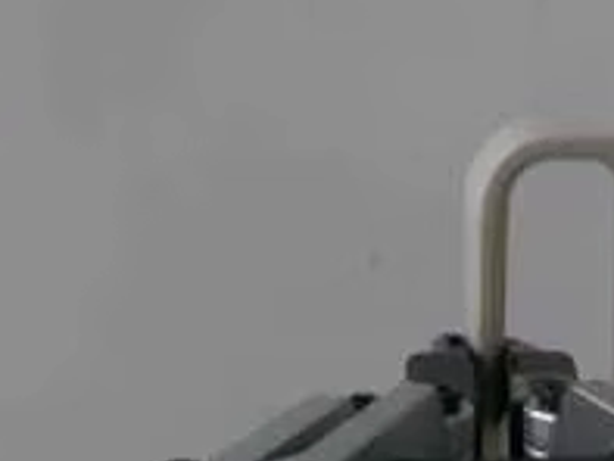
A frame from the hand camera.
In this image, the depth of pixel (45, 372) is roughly 22 in.
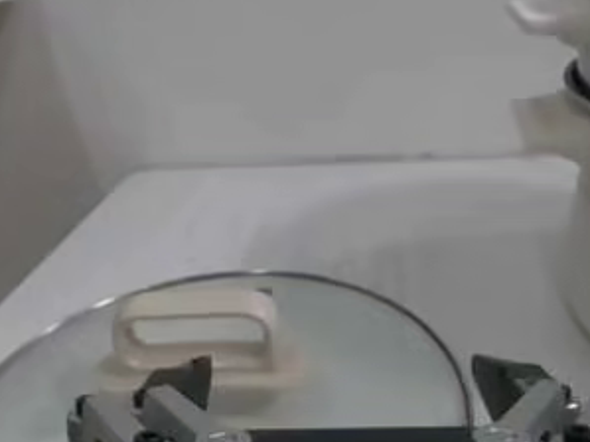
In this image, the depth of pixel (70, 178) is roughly 30 in.
